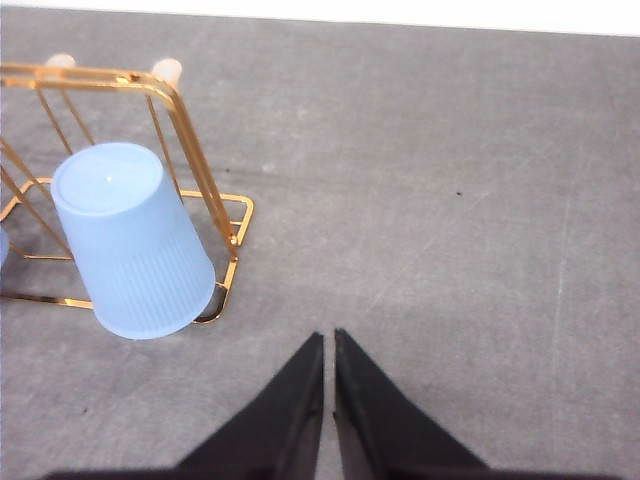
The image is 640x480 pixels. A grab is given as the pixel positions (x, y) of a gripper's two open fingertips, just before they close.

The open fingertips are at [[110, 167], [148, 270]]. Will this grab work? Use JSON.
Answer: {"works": false, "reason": "blocked"}

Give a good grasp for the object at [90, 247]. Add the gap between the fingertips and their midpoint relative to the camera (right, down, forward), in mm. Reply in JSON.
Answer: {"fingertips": [[49, 222], [205, 206]], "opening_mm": 89, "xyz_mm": [-116, -14, 262]}

